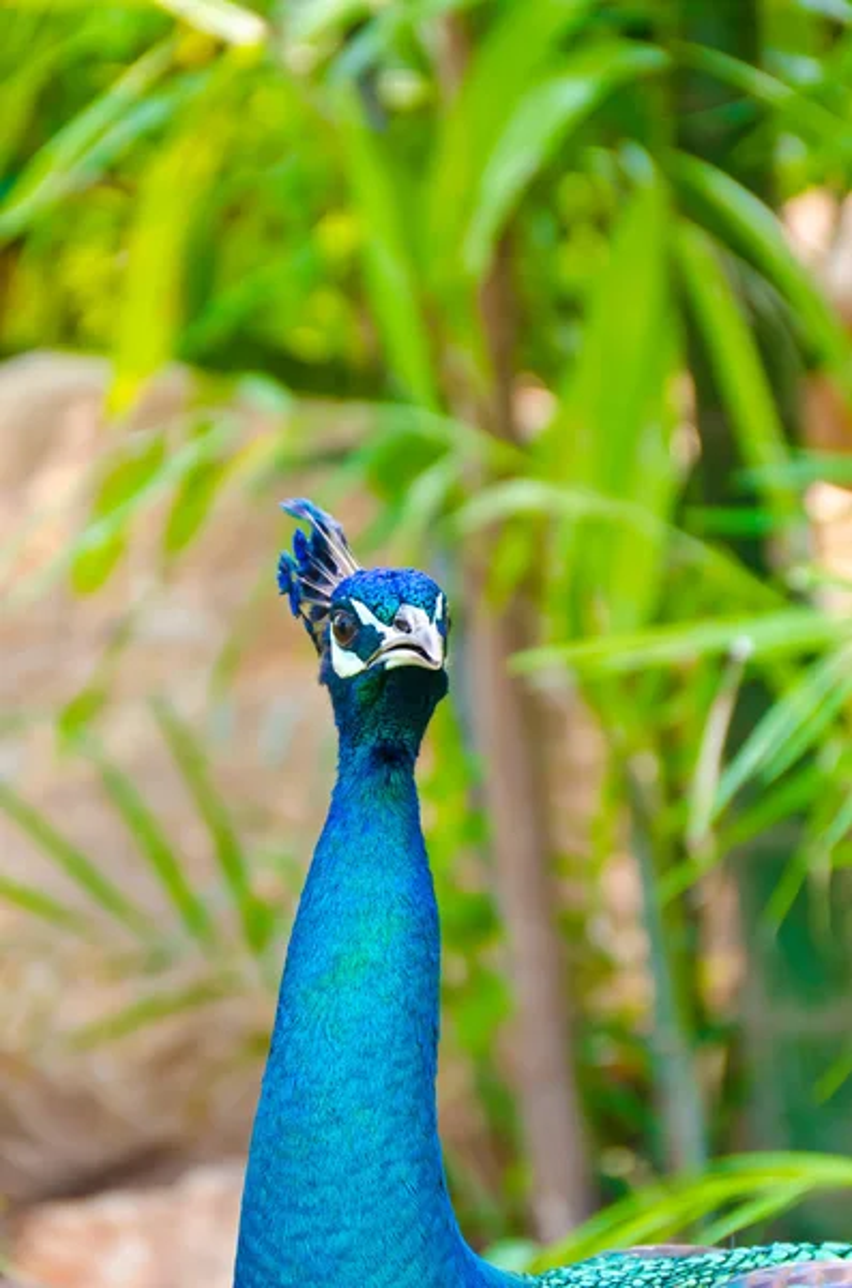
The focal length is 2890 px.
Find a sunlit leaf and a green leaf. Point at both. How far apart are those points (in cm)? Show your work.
Sunlit leaf: at (389, 256), depth ≈ 177.3 cm
Green leaf: at (623, 417), depth ≈ 173.9 cm
Difference across the image ≈ 17.4 cm
Depth difference = 177.3 - 173.9 = 3.4 cm
Total distance = sqrt(difference across the image^2 + depth difference^2) = sqrt(17.4^2 + 3.4^2) = 17.7 cm
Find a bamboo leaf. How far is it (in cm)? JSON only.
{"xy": [166, 245], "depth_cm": 184.8}
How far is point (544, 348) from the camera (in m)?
2.126
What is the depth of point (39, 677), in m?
2.590
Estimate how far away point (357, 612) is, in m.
1.348
